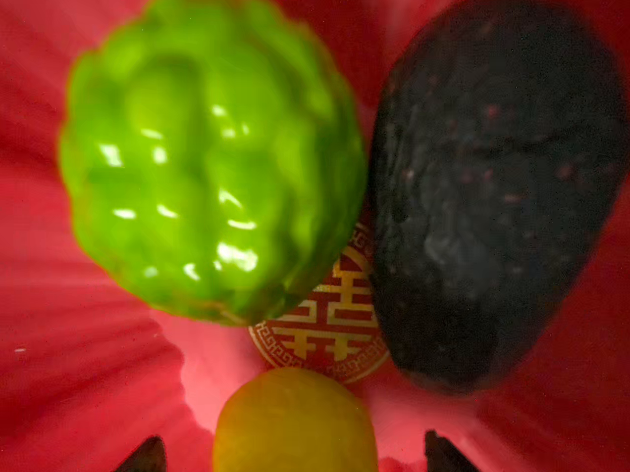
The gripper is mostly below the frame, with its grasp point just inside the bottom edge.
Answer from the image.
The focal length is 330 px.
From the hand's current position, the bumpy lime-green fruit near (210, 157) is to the left.
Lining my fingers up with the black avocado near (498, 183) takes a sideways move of 4.0 centimeters right.
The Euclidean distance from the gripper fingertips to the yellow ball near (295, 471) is 1.4 centimeters.
